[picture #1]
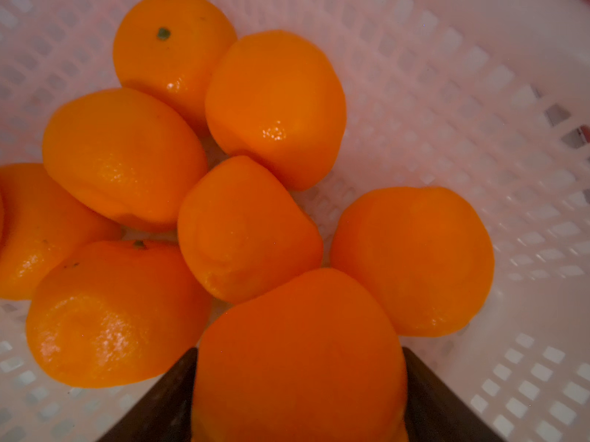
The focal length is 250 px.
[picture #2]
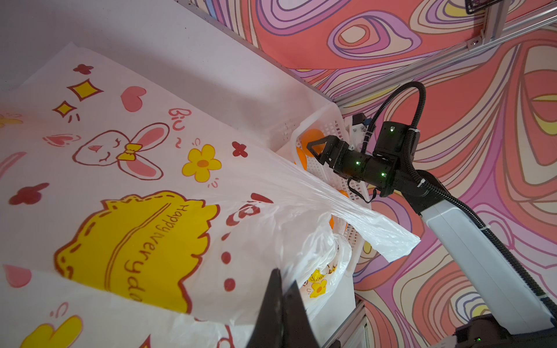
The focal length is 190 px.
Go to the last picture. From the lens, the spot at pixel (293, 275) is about 0.091 m away.
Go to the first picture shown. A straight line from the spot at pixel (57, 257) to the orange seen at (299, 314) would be 0.142 m long.
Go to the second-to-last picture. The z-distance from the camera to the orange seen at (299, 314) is 0.075 m.
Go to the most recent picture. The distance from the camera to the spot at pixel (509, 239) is 0.487 m.
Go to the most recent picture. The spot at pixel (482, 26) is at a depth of 0.510 m.
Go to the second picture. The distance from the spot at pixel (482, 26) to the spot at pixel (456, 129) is 0.249 m.
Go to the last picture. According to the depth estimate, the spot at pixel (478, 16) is 0.486 m from the camera.
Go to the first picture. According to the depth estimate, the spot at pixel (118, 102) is 0.122 m from the camera.
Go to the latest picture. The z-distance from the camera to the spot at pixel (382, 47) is 0.564 m.
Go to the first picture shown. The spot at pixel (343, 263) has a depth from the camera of 0.116 m.
